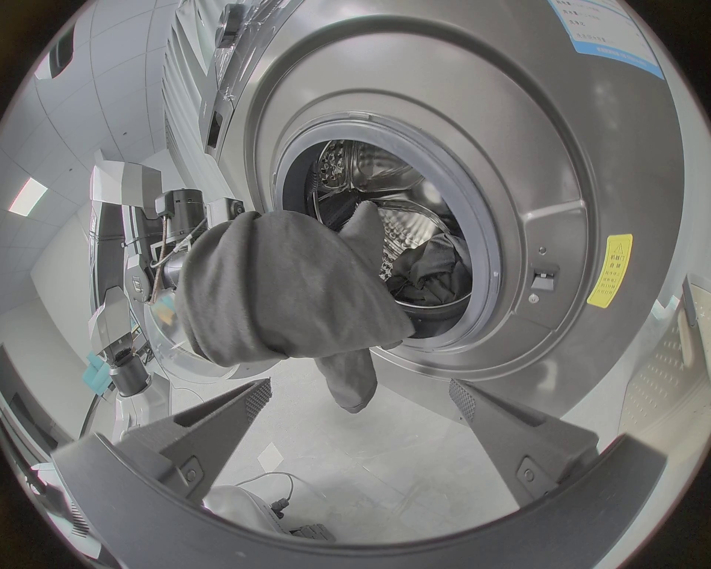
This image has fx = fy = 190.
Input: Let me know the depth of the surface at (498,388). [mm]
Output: 203mm
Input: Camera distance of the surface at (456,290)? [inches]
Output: 11.4in
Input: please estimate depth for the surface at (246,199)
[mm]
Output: 333mm
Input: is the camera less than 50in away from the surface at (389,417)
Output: Yes
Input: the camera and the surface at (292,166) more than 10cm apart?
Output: Yes
